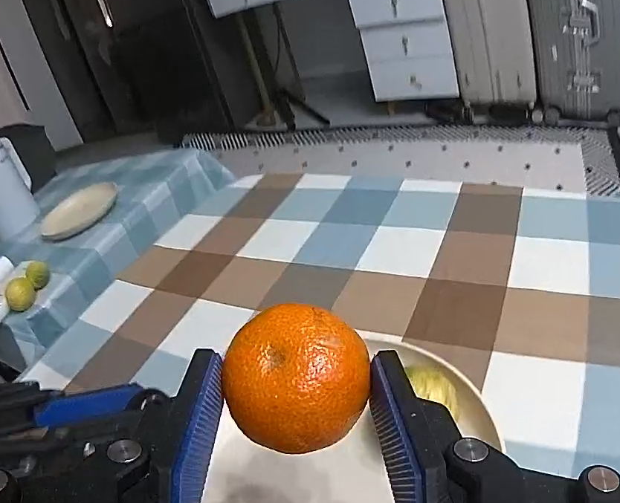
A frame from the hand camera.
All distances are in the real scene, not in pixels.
Question: I'm wondering how far pixel (123, 481) is from pixel (476, 149). Tell me briefly.
Answer: Somewhere around 153.6 centimetres.

Question: Estimate the camera's range to pixel (123, 481). Tell me briefly.
Answer: About 6.7 centimetres.

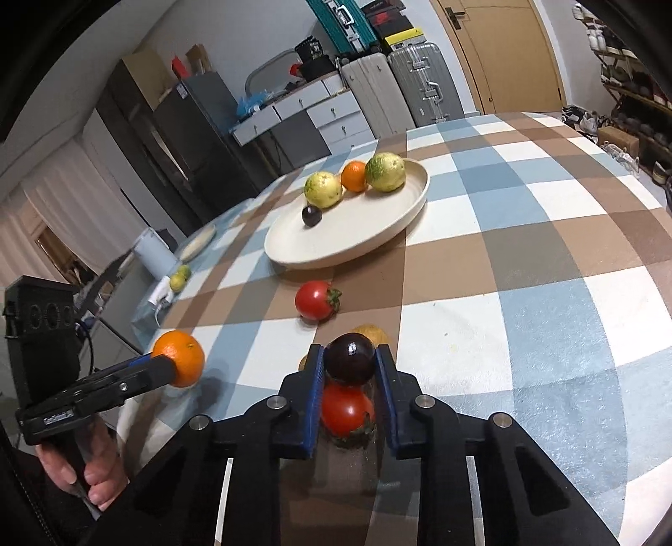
Question: I'm wondering how far pixel (201, 158) is from pixel (252, 104). Tell me briefly.
Answer: Somewhere around 63.9 centimetres.

Question: Estimate the camera's range to pixel (313, 283). Tell me briefly.
Answer: About 18.9 centimetres.

